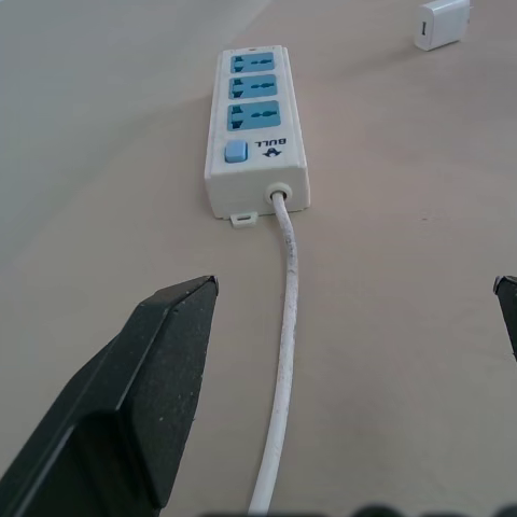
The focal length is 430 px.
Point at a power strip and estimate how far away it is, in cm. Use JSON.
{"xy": [255, 151], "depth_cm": 22.7}
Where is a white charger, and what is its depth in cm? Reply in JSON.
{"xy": [439, 18], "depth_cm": 36.5}
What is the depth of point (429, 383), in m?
0.167
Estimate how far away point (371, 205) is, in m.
0.246
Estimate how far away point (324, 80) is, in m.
0.357
